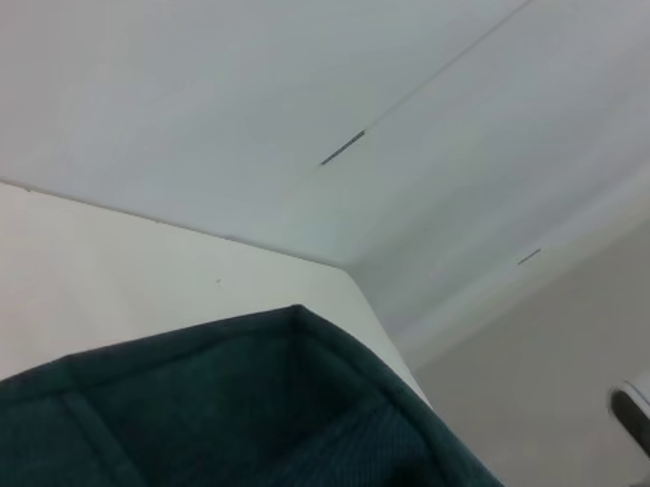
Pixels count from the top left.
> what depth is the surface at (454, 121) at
~73.2 cm
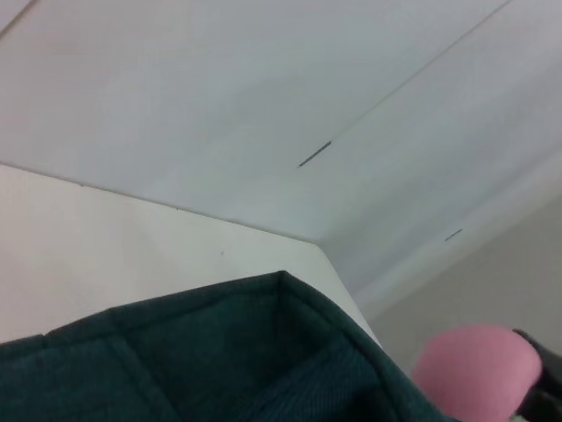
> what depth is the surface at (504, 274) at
~139.7 cm
